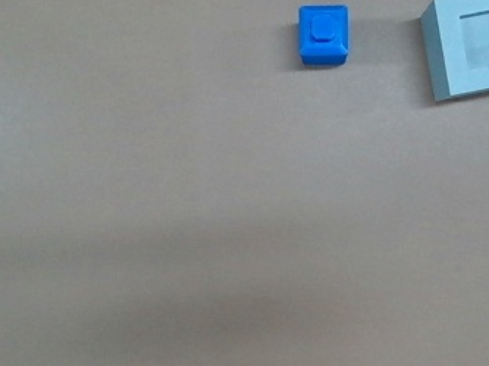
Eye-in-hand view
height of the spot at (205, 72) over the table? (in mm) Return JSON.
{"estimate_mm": 0}

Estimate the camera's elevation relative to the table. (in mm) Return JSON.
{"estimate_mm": 611}

